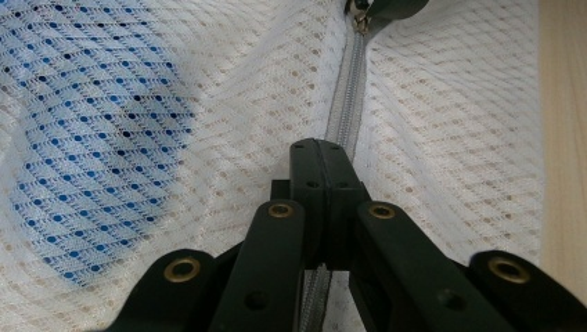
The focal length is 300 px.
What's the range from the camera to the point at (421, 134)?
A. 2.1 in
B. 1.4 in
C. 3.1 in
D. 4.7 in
D

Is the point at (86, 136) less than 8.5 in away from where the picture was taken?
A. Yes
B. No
A

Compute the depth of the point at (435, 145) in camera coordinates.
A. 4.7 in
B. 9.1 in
A

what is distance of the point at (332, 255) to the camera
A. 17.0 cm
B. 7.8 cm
B

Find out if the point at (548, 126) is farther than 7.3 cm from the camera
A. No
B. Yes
B

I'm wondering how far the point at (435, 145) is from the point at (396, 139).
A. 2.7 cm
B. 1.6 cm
B

